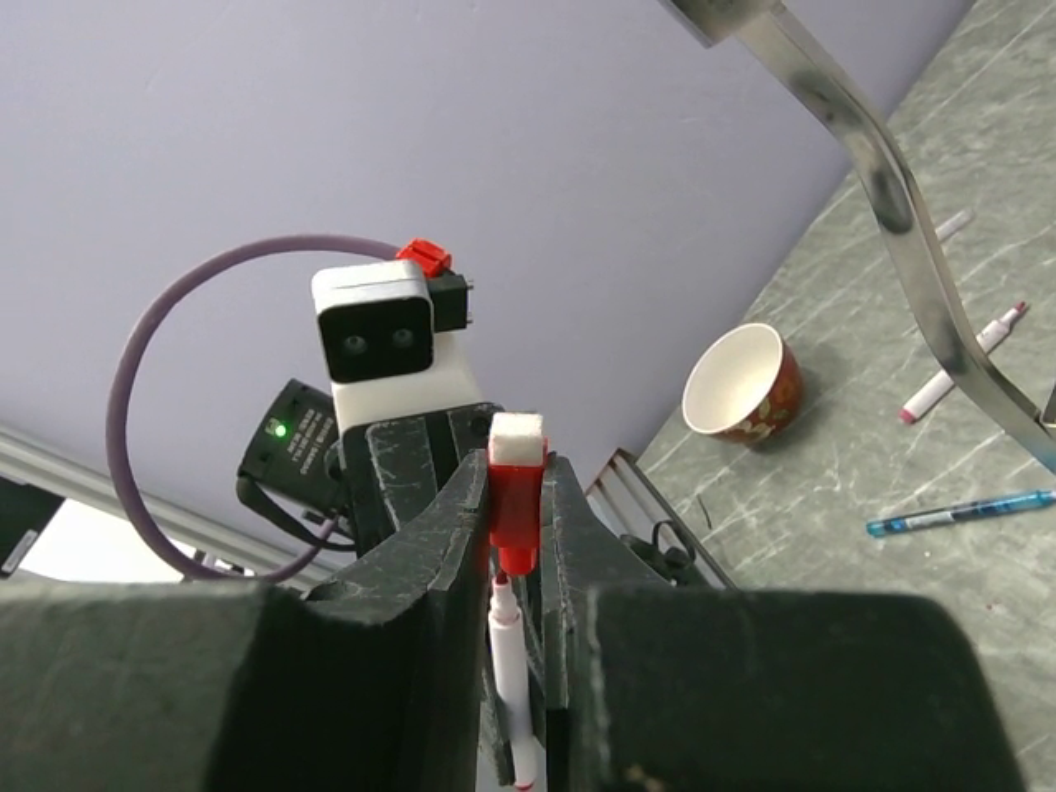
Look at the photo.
Prompt: what is distance of the pink-tipped marker at (999, 329) to the camera
Answer in meters. Tell me briefly.
Response: Close to 0.459 metres.

Prompt: What's the minimum gripper opening that fits around the small cup at (735, 372) in meters? Tell me briefly.
Response: 0.116 metres wide.

Prompt: How far back from the lens is the small cup at (735, 372) in meters? Tell me briefly.
Response: Approximately 0.633 metres.

Prompt: Give me the direct distance from the blue pen at (929, 515) to the pink-tipped marker at (999, 329). Answer in meters. Tell me briefly.
Response: Estimated: 0.147 metres.

